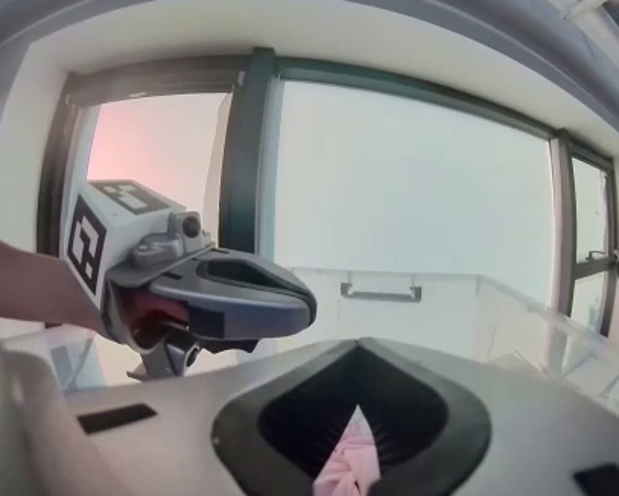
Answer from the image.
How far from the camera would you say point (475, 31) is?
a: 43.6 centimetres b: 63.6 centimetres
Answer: a
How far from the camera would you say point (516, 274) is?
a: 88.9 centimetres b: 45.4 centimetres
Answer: a
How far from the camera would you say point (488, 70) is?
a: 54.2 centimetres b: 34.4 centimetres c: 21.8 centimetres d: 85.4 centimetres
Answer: a
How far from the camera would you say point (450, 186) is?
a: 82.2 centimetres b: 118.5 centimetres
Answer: a
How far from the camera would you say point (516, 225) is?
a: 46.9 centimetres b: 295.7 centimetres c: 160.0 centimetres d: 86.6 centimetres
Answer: d
